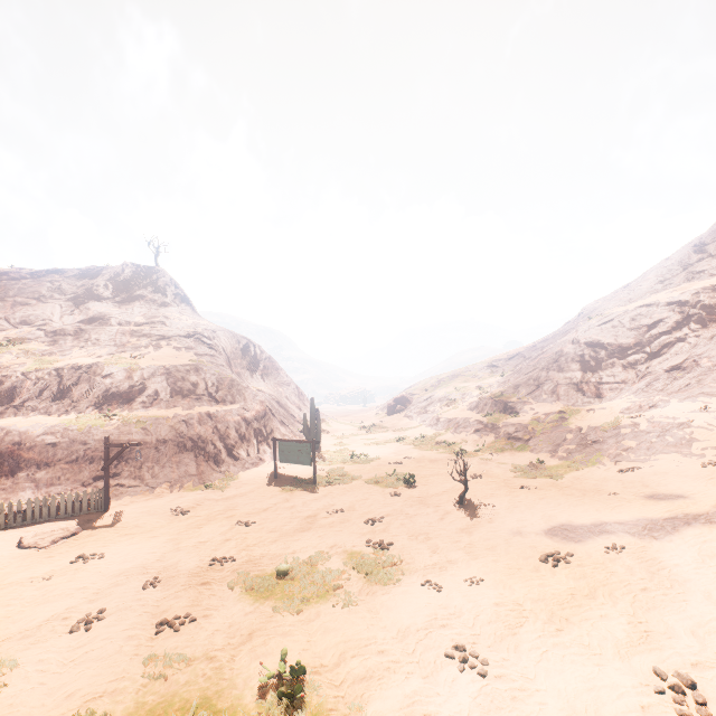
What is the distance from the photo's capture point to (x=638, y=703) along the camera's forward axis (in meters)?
5.20

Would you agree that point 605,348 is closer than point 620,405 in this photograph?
No

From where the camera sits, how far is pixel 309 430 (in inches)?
1100

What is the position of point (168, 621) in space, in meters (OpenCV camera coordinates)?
(-4.03, 5.60, 7.61)

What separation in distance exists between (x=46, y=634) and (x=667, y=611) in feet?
40.7

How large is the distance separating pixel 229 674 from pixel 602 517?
11145mm

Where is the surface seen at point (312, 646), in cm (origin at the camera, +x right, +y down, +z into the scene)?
(-85, 540, 671)

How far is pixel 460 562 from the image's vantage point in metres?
9.51

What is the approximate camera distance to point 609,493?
13016mm

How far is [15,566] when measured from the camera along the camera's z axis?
1048 centimetres

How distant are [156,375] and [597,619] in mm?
24603

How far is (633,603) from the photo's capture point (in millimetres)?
7262

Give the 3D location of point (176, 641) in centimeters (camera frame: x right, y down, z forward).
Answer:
(-357, 557, 704)

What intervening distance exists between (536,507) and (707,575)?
5.49 metres

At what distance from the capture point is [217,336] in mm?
38781

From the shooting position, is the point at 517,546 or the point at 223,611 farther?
the point at 517,546

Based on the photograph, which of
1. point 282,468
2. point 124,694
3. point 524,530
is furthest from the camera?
point 282,468

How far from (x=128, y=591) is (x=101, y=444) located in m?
11.1

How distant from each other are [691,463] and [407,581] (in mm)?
12622

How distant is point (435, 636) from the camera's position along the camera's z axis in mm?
6797

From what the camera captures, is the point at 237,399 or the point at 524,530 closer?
the point at 524,530

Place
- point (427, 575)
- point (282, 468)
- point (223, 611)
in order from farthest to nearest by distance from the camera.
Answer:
1. point (282, 468)
2. point (427, 575)
3. point (223, 611)

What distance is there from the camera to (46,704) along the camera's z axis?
5703mm
